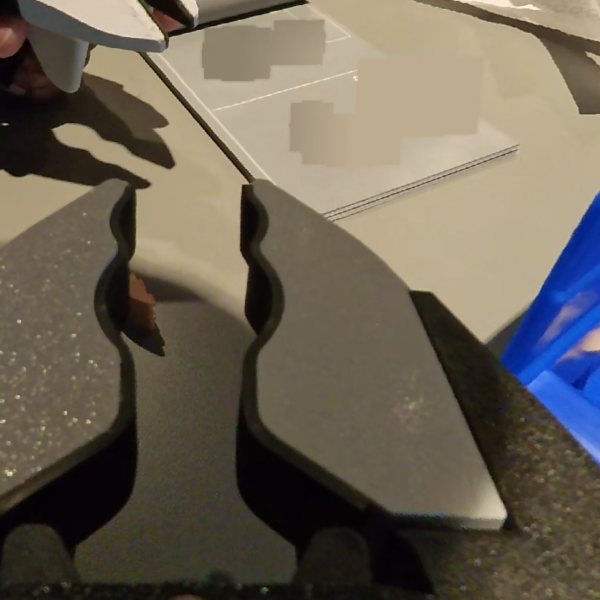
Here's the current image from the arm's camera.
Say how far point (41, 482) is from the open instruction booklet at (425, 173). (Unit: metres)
0.246 metres or so.
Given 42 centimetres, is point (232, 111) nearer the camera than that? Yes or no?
Yes.
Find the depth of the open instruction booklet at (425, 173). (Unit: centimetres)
Maybe 28.1 centimetres.
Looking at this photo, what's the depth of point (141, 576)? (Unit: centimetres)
16.3 centimetres.
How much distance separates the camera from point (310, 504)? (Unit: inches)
The depth is 2.9 inches.
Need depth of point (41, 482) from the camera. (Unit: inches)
2.5 inches.
